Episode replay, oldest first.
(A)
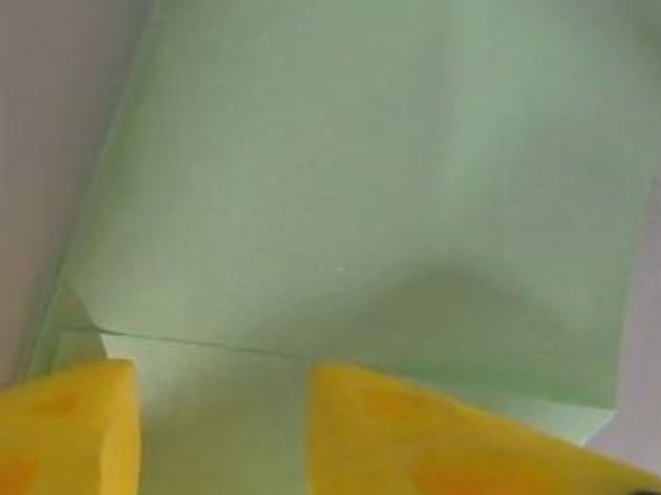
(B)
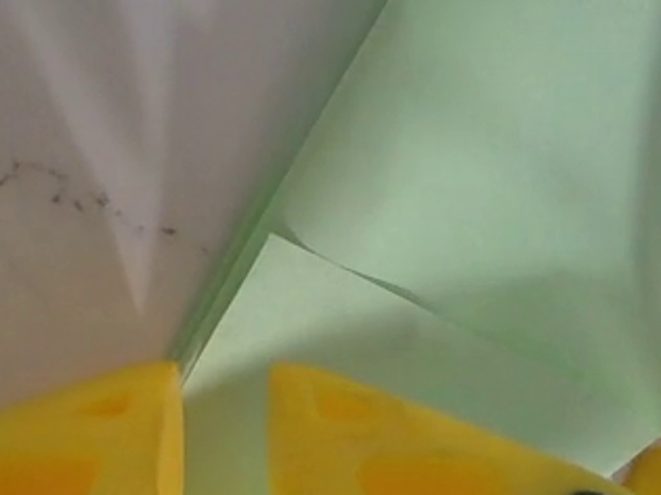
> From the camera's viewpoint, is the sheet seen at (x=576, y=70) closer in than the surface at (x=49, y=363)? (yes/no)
No
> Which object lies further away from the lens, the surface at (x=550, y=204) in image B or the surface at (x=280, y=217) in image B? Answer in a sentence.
It would be the surface at (x=550, y=204) in image B.
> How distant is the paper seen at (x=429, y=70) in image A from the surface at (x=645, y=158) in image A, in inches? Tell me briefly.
About 2.0 inches apart.
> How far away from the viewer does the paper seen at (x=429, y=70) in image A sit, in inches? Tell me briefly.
Maybe 4.5 inches.
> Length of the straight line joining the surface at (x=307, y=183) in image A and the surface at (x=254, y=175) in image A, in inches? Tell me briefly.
Best guess: 0.3 inches.
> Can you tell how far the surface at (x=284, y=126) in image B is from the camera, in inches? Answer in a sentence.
The depth is 3.8 inches.
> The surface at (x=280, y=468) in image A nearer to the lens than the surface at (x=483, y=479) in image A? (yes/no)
No
